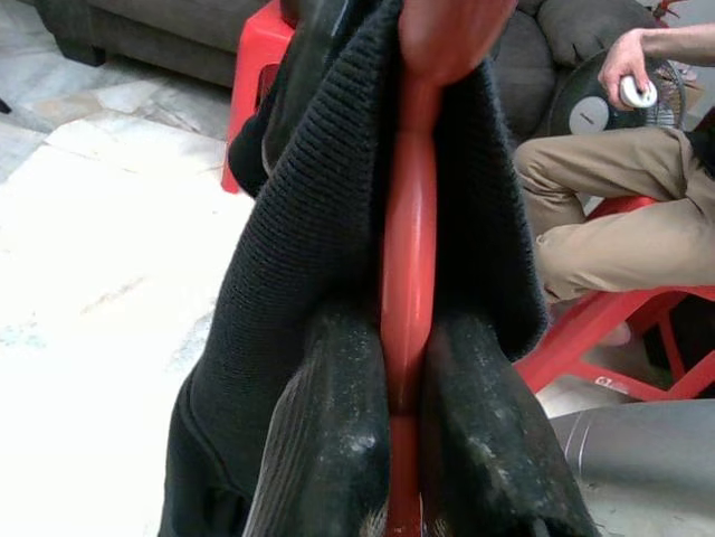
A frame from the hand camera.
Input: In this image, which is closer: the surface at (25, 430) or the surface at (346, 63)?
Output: Should be the surface at (346, 63).
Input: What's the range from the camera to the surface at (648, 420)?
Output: The surface at (648, 420) sits about 314 millimetres away.
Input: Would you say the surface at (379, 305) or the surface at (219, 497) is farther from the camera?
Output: The surface at (219, 497), by depth.
